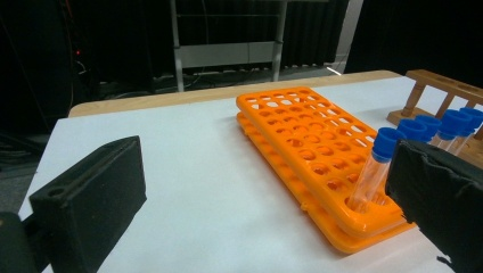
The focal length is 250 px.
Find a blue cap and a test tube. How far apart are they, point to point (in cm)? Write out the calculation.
Blue cap: at (387, 137), depth ≈ 16.4 cm
Test tube: at (373, 174), depth ≈ 17.5 cm
Gap across the image ≈ 2.7 cm
Depth gap = 17.5 - 16.4 = 1.1 cm
Distance = √(gap across the image² + depth gap²) = √(2.7² + 1.1²) = 2.9 cm
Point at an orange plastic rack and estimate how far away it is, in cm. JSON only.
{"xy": [312, 140], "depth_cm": 28.0}
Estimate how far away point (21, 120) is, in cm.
116.7
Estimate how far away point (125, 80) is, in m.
1.751
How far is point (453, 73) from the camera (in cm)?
104.6
